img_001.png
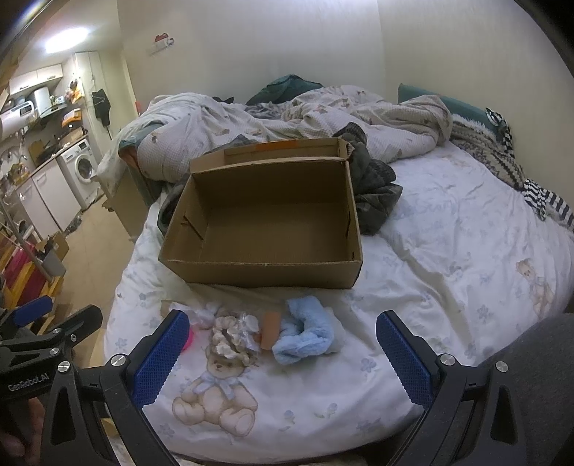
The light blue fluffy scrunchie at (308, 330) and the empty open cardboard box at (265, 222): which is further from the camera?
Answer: The empty open cardboard box.
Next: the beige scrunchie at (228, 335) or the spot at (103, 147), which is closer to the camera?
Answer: The beige scrunchie at (228, 335).
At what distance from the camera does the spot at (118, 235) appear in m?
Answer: 1.396 m.
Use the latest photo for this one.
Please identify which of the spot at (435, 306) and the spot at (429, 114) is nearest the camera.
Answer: The spot at (435, 306).
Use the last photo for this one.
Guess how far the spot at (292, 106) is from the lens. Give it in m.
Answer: 1.051 m.
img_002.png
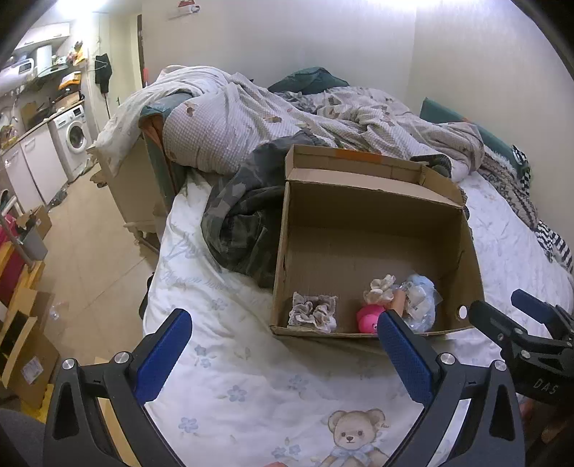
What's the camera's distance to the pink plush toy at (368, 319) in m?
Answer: 0.251 m.
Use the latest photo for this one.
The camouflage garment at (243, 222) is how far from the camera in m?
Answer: 0.350 m.
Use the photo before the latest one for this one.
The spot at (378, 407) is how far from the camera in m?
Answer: 0.186 m.
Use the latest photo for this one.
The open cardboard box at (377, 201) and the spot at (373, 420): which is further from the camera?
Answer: The open cardboard box at (377, 201).
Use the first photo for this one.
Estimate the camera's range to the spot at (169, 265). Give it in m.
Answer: 0.303 m.
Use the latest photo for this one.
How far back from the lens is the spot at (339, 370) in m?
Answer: 0.236 m.
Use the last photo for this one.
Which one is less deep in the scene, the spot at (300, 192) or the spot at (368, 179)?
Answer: The spot at (300, 192).
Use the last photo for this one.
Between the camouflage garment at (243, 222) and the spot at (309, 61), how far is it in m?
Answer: 1.545 m.
